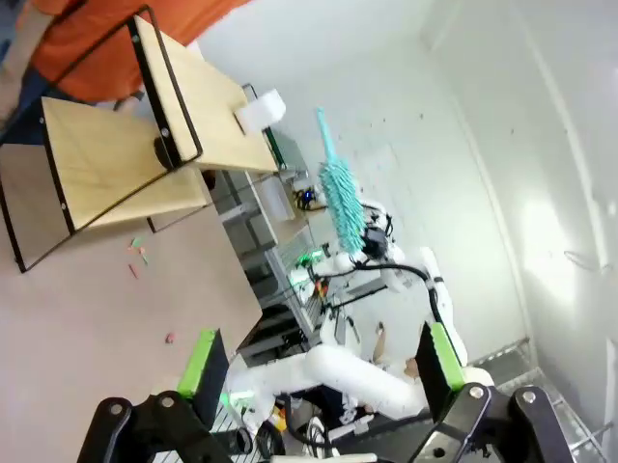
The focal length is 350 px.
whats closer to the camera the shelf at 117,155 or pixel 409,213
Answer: The shelf at 117,155
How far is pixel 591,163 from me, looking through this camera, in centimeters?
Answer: 154.8 cm
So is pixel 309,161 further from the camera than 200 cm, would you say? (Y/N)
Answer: Y
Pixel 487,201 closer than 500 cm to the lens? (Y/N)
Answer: Y
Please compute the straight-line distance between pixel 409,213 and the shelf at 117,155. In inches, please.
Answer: 136.0 in
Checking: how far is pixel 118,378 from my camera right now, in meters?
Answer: 0.508 m
